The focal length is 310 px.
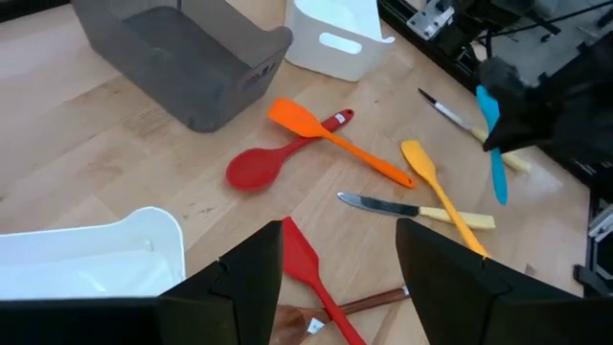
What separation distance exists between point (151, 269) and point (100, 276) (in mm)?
36

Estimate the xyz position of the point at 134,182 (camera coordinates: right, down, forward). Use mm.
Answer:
(-159, 6, 280)

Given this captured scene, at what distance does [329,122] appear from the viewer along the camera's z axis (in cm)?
38.5

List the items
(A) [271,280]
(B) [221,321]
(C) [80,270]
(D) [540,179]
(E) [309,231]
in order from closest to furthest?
(B) [221,321], (A) [271,280], (C) [80,270], (E) [309,231], (D) [540,179]

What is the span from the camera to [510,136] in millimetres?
363

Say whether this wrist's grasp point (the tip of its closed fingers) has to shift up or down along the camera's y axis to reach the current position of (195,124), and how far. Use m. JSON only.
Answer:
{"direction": "up", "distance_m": 0.072}

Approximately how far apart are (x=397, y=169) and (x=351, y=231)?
0.110m

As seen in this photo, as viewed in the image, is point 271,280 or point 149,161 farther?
point 149,161

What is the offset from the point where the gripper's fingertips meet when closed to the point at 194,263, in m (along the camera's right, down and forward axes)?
(-0.108, 0.056, 0.156)

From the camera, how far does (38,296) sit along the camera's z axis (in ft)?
0.720

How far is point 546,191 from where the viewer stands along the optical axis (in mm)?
494

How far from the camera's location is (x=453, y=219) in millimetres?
379

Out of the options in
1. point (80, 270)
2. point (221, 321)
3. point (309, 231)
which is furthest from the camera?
point (309, 231)

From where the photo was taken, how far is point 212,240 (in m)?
0.280

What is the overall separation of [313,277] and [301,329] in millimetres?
46

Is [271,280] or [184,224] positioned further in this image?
[184,224]

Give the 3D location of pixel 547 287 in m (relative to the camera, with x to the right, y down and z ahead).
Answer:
(0.048, 0.022, 0.061)

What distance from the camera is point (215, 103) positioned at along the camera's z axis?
0.924 feet

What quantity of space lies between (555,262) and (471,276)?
484 millimetres

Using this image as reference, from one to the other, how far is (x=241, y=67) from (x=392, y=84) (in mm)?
235

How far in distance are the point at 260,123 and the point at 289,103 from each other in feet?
0.137

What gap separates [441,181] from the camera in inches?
16.57

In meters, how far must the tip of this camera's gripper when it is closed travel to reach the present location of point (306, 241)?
0.205

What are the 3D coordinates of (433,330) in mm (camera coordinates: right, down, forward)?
(33, 41, 81)

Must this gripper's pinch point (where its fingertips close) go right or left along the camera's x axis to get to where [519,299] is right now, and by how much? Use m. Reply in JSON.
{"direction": "right", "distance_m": 0.028}

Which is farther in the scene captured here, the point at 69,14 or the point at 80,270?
the point at 69,14

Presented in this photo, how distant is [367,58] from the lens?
0.410 m
